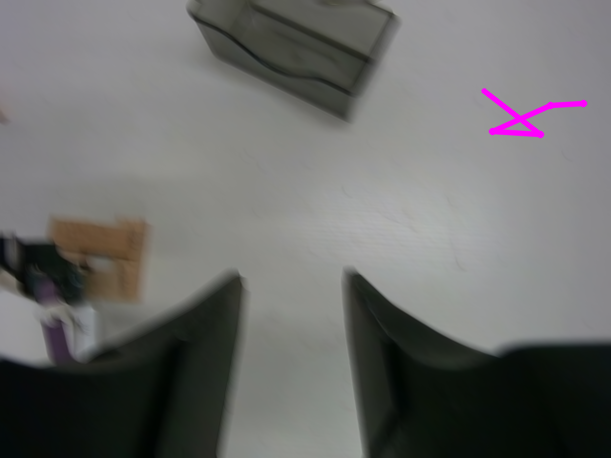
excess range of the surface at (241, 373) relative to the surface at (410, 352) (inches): 10.6
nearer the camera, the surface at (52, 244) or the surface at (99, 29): surface at (52, 244)
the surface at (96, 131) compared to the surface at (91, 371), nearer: surface at (91, 371)
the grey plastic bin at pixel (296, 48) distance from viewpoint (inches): 14.6
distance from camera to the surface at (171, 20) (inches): 15.1
